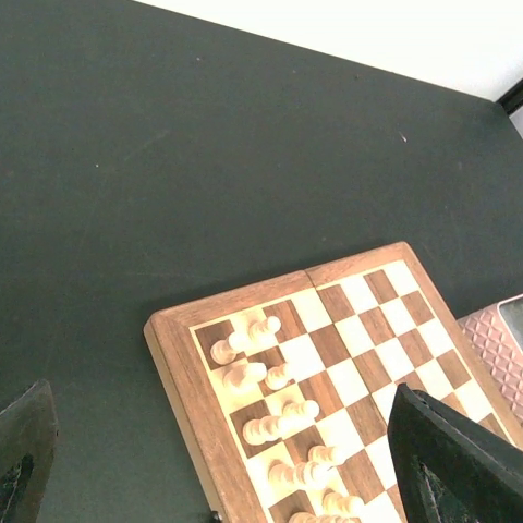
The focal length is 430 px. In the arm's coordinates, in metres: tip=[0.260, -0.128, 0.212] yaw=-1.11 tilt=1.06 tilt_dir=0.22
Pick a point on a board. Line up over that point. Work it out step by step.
Board: pixel (368, 327)
Going straight down, the gripper lands at: (95, 483)
Offset right in the picture ≈ 0.203 m
Offset up in the picture ≈ 0.126 m
Picture right, in the arm's axes = (cos(yaw), sin(yaw)) = (cos(-1.11), sin(-1.11)) = (0.445, -0.896)
Picture up, in the arm's axes = (-sin(yaw), cos(yaw)) = (0.896, 0.445)
Move = offset right · picture right + offset up · picture up = 0.203 · (0.445, -0.896) + 0.126 · (0.896, 0.445) = (0.203, -0.126) m
New position = tip + move = (0.260, -0.128) + (0.203, -0.126) = (0.463, -0.254) m
Length of the move = √(0.203² + (-0.126)²) = 0.239 m
Lined up before the move (within 0.02 m)? 0.239 ≥ 0.02, so no
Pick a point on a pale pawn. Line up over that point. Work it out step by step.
Pale pawn: pixel (240, 378)
Going straight down, the gripper lands at: (95, 483)
Offset right in the picture ≈ 0.076 m
Offset up in the picture ≈ 0.061 m
Picture right, in the arm's axes = (cos(yaw), sin(yaw)) = (cos(-1.11), sin(-1.11)) = (0.445, -0.896)
Picture up, in the arm's axes = (-sin(yaw), cos(yaw)) = (0.896, 0.445)
Move = offset right · picture right + offset up · picture up = 0.076 · (0.445, -0.896) + 0.061 · (0.896, 0.445) = (0.088, -0.041) m
New position = tip + move = (0.260, -0.128) + (0.088, -0.041) = (0.348, -0.169) m
Length of the move = √(0.088² + (-0.041)²) = 0.097 m
Lined up before the move (within 0.02 m)? 0.097 ≥ 0.02, so no
